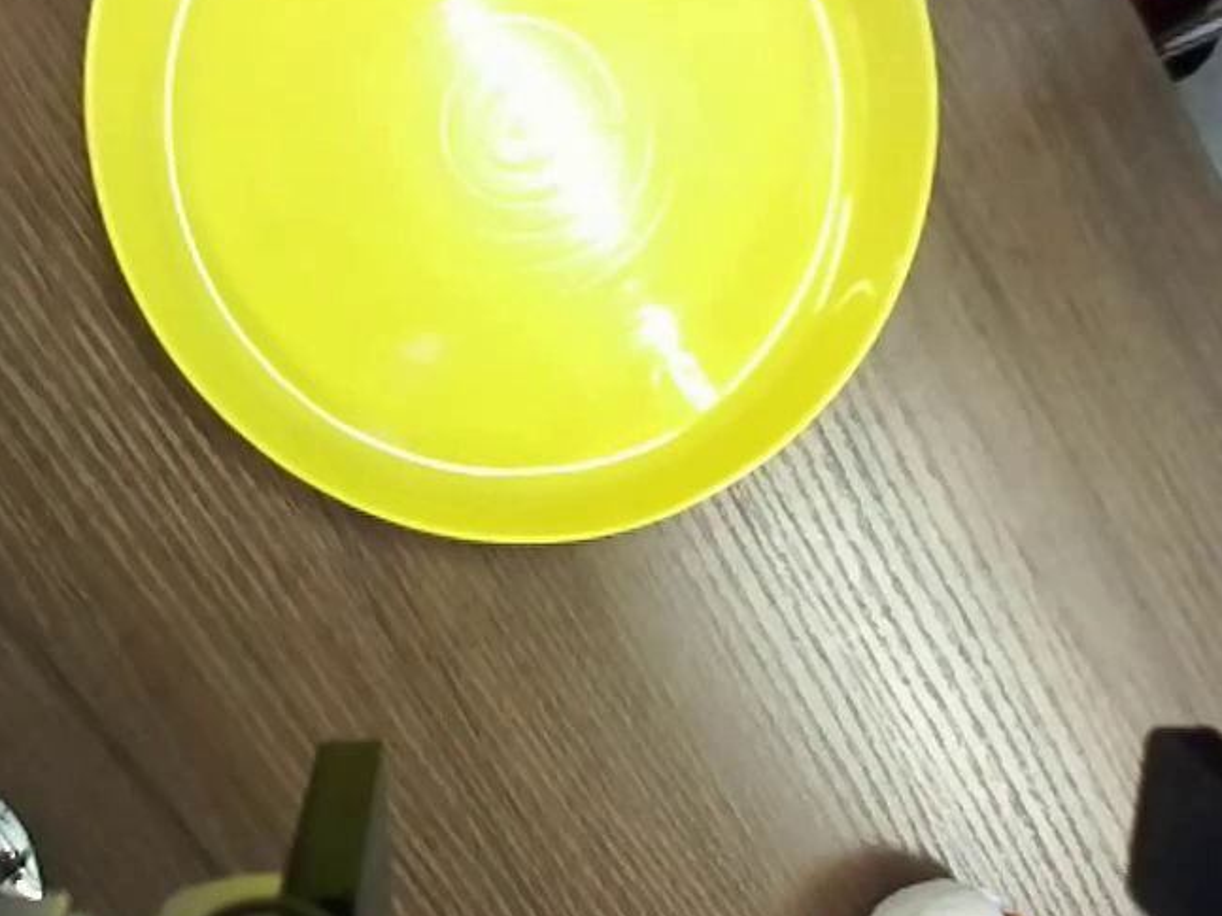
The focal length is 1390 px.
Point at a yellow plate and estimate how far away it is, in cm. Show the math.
Location: (514, 174)
Edge pixels: (112, 241), (916, 241)
Apparent size = 916 − 112 = 804 px
True size ≈ 18.1 cm
Distance from the camera = focal length × true size / apparent size = 1390 × 18.1 / 804 = 31.3 cm
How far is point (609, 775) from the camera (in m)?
0.346
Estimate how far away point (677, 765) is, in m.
0.348
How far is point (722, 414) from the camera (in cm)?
33.2
